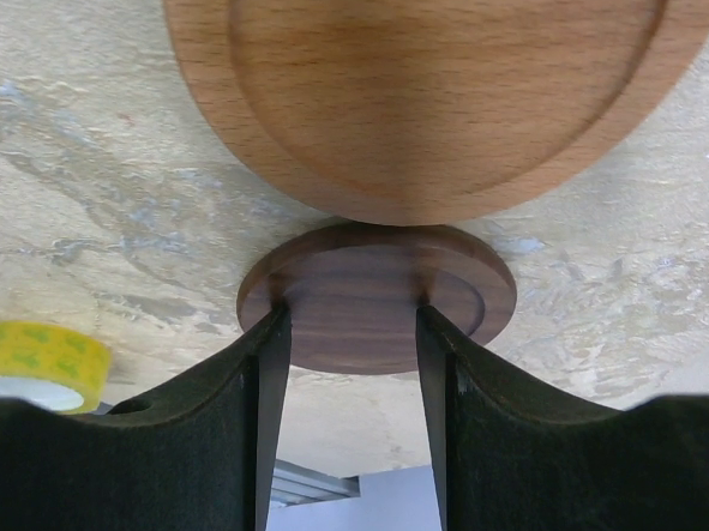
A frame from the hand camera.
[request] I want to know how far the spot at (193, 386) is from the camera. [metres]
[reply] 0.085
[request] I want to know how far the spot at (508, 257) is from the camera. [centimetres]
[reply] 14.0
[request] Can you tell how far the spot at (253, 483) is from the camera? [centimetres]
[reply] 9.6
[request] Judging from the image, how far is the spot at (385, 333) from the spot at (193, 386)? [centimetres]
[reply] 8.8
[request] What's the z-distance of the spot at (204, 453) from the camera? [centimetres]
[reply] 6.6
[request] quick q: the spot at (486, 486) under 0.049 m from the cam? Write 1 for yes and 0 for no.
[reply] 0
